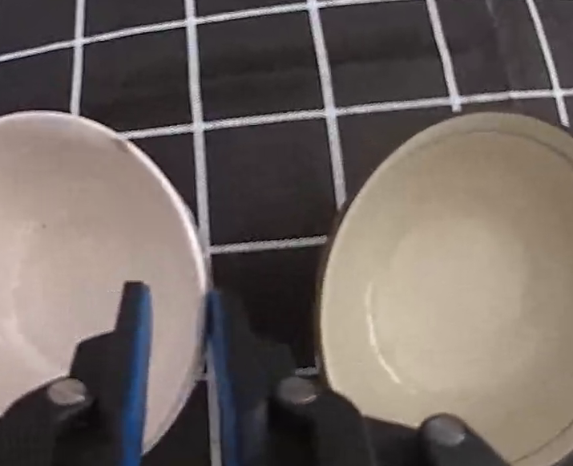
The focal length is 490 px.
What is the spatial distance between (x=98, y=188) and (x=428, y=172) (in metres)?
0.102

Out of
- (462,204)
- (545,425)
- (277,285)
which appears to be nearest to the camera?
(545,425)

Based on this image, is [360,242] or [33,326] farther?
[33,326]

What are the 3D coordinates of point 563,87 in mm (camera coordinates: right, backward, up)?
(121, -178, 55)

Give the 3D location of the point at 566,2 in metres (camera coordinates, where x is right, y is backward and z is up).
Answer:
(0.135, -0.181, 0.096)

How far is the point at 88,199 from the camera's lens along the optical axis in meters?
0.155

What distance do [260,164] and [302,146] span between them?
17mm

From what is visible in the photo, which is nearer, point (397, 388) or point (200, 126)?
point (397, 388)

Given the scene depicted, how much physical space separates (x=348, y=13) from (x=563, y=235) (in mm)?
117

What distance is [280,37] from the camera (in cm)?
18.2

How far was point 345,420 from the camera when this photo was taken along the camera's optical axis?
0.078 metres

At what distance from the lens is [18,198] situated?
0.148m

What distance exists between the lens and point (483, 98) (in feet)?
0.585

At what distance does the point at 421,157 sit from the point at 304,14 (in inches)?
3.59

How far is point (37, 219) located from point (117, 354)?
0.092 m

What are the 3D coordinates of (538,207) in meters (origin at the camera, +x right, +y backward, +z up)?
(0.078, -0.136, 0.005)

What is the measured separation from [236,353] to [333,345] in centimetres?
3.5

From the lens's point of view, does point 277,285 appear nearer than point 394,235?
No

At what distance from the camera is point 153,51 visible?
182mm

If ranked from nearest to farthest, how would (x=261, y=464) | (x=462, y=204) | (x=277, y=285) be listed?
(x=261, y=464) → (x=462, y=204) → (x=277, y=285)

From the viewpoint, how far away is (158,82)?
0.594ft

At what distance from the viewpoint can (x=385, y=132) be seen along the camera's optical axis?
17.8 centimetres

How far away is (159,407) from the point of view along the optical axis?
0.120 metres
